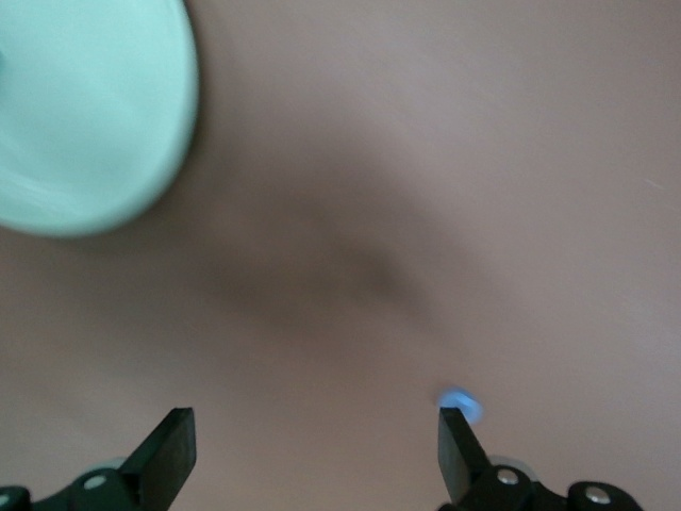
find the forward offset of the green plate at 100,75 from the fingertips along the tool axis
9.3 cm
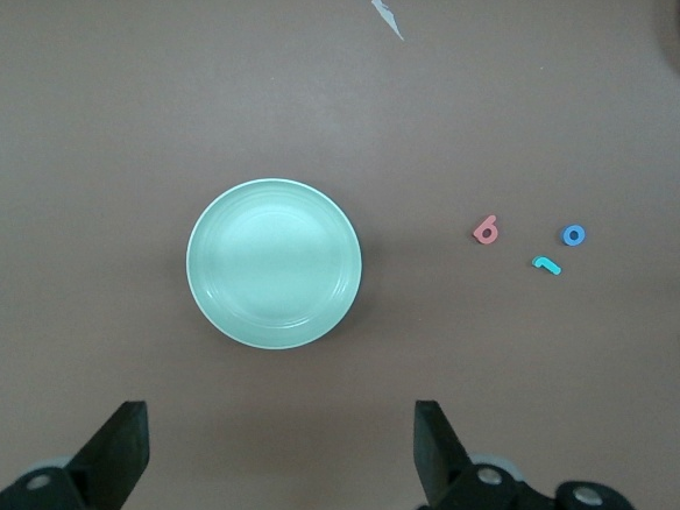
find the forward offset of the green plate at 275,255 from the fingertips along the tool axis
37.0 cm
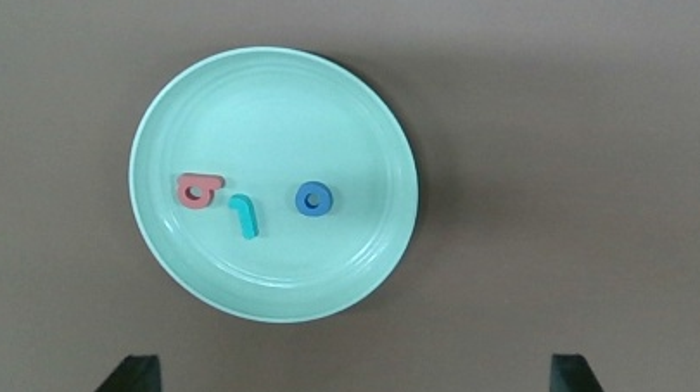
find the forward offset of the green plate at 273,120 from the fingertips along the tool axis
30.7 cm
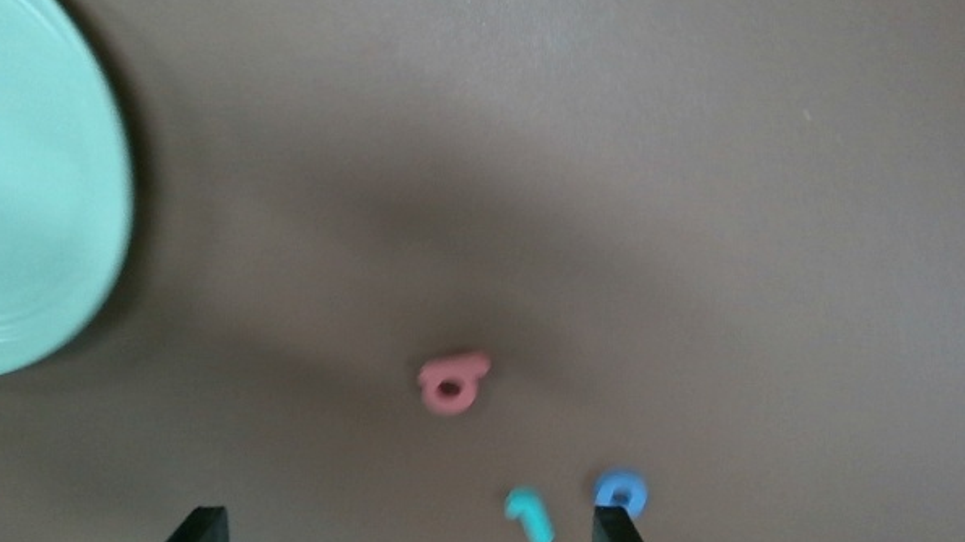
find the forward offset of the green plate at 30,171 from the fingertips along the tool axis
11.3 cm
